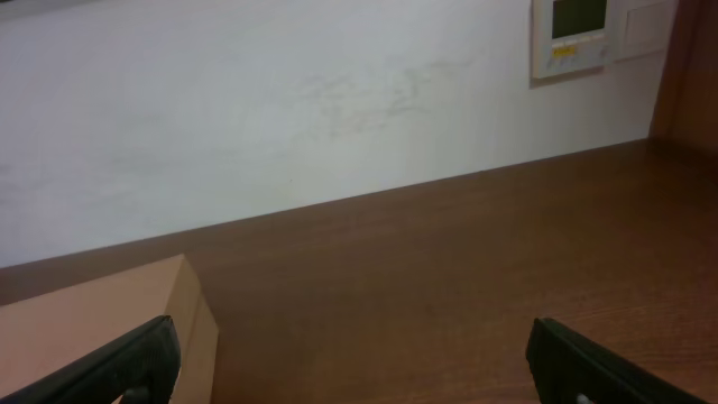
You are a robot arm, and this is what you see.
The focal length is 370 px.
Of point (549, 191) and point (491, 309), the lower depth value goes to point (491, 309).
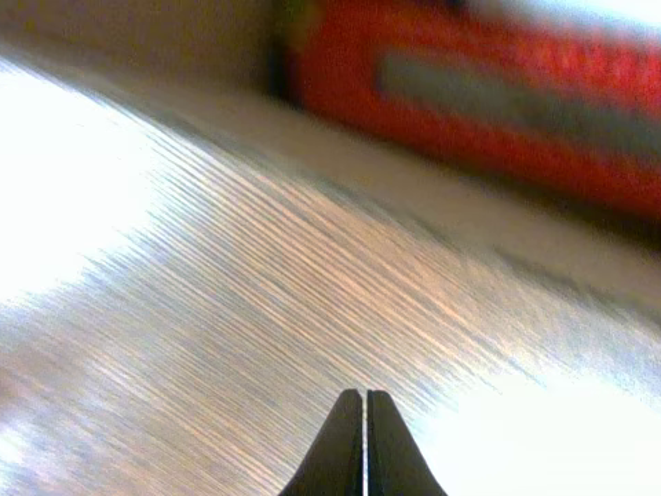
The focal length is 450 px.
Of point (658, 179) and point (485, 394), the lower depth value goes to point (658, 179).
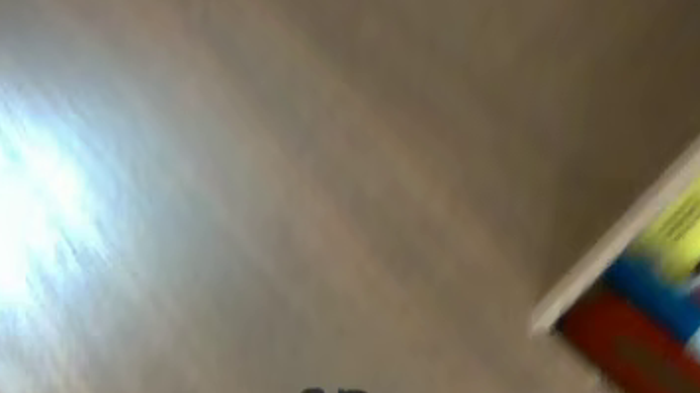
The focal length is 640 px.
Of point (633, 275) and point (18, 202), the lower depth value goes to point (633, 275).
